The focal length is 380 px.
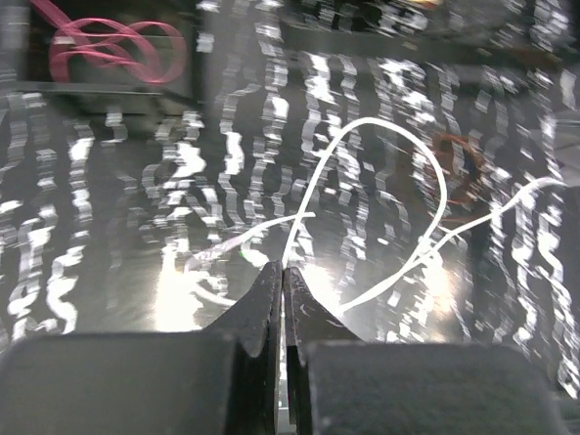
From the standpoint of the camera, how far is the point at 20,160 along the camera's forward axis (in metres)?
0.432

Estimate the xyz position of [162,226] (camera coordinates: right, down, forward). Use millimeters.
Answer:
(-148, 10, 444)

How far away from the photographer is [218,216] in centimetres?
45.3

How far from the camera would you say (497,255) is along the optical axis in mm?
491

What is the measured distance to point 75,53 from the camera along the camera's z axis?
0.449 m

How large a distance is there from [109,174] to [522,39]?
1.907ft

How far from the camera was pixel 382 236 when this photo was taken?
47.5 centimetres

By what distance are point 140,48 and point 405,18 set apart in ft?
1.138

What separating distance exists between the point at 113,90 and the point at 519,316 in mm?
546

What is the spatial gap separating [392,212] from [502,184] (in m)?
0.159

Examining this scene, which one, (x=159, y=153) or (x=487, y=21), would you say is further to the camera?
(x=487, y=21)

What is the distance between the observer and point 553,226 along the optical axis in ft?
1.659

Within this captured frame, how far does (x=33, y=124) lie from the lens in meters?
0.439

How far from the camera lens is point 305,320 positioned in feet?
0.295

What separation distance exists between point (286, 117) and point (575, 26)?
42.0cm

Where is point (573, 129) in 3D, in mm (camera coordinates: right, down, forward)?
(396, -123, 527)

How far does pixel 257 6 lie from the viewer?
49.1 centimetres

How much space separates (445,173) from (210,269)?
32.2cm

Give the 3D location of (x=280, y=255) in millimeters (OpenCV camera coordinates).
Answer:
(-12, 46, 457)

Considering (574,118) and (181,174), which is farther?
(574,118)

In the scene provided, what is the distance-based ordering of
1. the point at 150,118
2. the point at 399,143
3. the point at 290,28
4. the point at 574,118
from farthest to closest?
1. the point at 574,118
2. the point at 399,143
3. the point at 150,118
4. the point at 290,28

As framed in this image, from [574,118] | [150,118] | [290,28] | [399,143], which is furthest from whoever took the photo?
[574,118]

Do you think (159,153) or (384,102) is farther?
(384,102)
